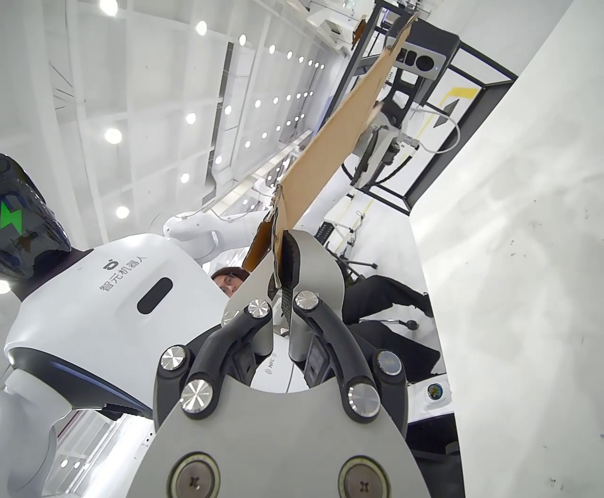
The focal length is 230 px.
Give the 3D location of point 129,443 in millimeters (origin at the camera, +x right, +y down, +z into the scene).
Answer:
(-2900, 3541, 3722)

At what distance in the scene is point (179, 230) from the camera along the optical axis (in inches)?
21.03

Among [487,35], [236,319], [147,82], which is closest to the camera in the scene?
[236,319]

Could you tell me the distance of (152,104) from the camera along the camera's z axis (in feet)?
9.82

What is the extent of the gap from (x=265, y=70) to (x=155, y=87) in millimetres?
2498

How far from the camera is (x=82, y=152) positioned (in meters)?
2.53

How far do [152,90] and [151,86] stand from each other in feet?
0.17

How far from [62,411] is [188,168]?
453.6 centimetres

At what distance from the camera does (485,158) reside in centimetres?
43.2

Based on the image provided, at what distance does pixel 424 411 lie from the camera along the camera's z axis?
2.182ft

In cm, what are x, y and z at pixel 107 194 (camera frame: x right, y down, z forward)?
(-260.7, -68.8, 307.3)

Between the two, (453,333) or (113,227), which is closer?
(453,333)

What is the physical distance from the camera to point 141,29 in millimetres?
2367

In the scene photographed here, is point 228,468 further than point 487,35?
No

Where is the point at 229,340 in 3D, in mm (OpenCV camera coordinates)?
(-22, 33, 76)

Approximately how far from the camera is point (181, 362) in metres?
0.07

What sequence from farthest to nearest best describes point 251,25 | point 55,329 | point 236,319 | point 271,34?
point 271,34 > point 251,25 > point 55,329 > point 236,319

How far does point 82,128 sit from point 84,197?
0.87m

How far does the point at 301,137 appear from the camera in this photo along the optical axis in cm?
575.4

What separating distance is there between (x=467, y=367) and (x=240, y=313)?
1.127 ft

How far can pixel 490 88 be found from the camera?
110.9 centimetres

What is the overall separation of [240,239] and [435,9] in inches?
193.43

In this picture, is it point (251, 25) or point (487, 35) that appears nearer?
point (487, 35)
